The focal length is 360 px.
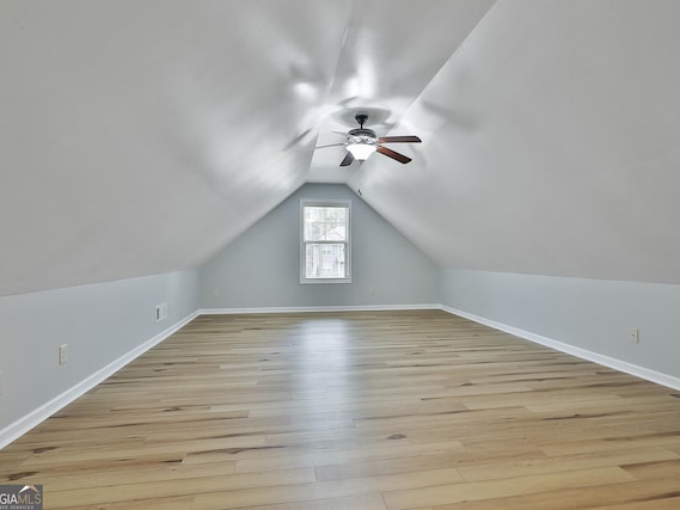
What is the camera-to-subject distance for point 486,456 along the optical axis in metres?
1.68

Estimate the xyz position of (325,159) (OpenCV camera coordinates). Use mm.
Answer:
(-186, -1255, 4744)

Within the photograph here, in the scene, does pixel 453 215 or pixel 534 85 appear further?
pixel 453 215

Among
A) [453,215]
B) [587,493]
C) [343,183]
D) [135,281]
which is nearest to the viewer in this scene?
[587,493]

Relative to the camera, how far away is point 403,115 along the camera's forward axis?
320 centimetres

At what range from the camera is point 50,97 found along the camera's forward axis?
3.53 feet

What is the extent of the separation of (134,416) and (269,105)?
6.79ft

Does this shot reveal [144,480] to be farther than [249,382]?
No

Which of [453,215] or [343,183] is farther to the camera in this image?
[343,183]

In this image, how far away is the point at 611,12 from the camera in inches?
56.4

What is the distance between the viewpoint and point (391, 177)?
4489 millimetres

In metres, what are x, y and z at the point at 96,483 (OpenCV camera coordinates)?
(-1.00, 0.93, 1.51)

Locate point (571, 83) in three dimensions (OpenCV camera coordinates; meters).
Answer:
(1.17, -0.87, 1.80)

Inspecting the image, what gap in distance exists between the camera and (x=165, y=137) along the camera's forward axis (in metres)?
1.78

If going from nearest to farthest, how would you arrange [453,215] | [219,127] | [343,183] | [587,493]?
[587,493] < [219,127] < [453,215] < [343,183]

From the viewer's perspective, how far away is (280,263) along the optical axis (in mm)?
6184

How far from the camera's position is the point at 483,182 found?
122 inches

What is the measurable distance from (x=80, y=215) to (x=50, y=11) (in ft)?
3.64

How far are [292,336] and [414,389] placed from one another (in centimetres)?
210

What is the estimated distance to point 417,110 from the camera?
2.98 m

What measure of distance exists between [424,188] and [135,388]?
129 inches

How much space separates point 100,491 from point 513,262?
4073mm

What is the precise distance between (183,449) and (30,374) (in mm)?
1010
